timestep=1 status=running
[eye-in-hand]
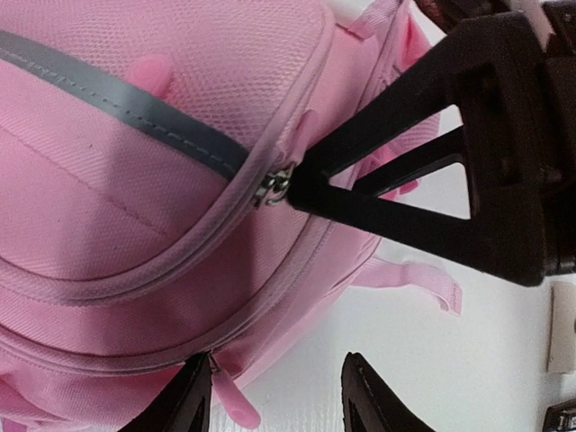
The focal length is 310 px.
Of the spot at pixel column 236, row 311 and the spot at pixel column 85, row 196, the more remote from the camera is the spot at pixel column 236, row 311.
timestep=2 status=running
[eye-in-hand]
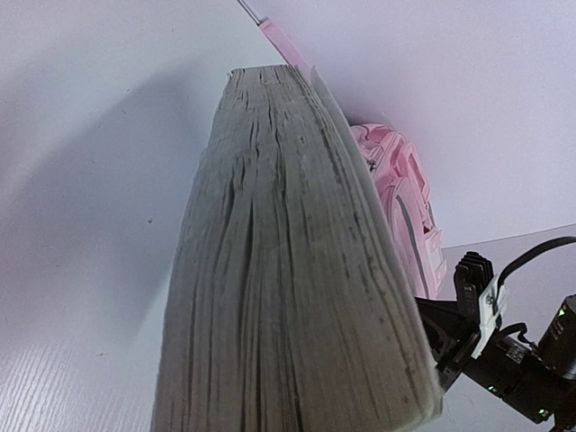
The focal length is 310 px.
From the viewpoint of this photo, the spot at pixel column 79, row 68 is 0.208 meters away.
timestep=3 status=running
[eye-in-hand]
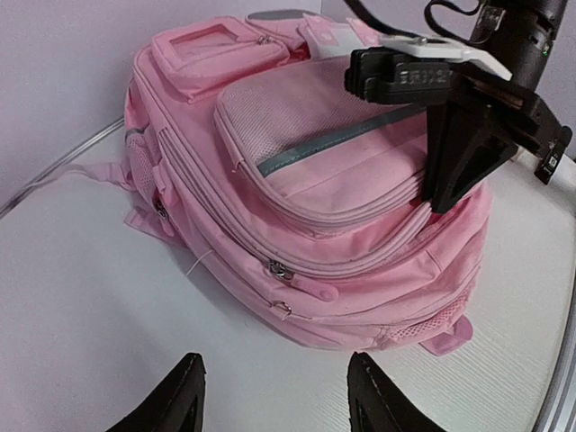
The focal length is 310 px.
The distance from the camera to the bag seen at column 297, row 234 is 0.189 meters.
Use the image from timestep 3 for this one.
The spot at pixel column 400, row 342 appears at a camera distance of 0.226 meters.
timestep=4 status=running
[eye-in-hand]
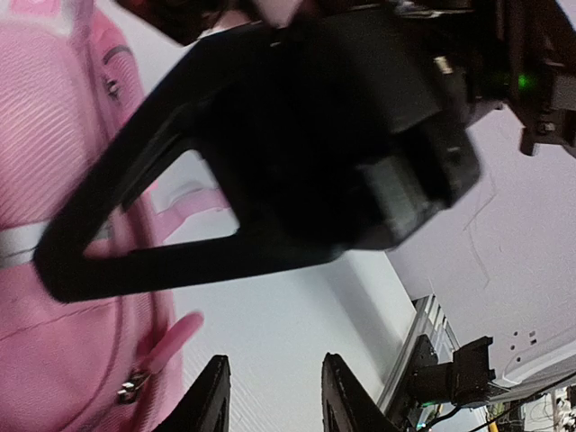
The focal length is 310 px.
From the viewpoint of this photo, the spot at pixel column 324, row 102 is 0.061 meters away.
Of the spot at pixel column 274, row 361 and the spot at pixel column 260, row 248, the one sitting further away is the spot at pixel column 274, row 361.
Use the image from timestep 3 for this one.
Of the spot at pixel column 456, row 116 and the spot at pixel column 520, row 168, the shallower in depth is the spot at pixel column 456, row 116.
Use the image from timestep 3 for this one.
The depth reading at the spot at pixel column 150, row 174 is 0.274 meters.
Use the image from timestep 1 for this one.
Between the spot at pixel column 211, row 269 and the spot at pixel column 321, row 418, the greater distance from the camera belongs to the spot at pixel column 321, row 418.
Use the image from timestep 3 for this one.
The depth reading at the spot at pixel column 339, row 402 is 0.236 meters.
